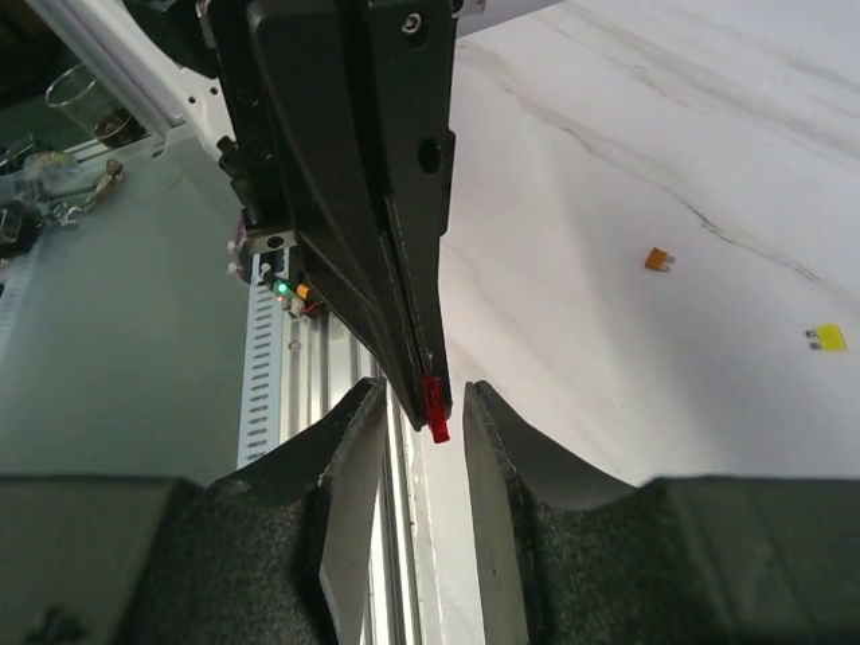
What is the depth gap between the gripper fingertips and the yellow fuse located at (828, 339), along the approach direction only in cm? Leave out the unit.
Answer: 14.5
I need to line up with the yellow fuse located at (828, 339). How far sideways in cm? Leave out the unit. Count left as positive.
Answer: -28.1
